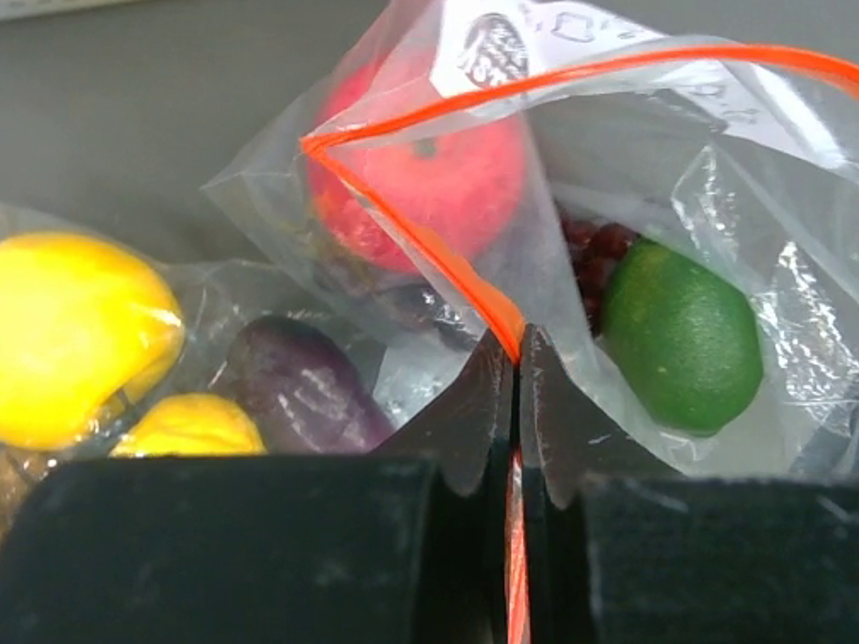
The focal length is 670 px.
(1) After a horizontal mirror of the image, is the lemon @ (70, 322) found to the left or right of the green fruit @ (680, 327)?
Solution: right
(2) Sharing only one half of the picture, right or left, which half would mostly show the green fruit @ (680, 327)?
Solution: right
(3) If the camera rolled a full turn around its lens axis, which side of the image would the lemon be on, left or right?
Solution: left
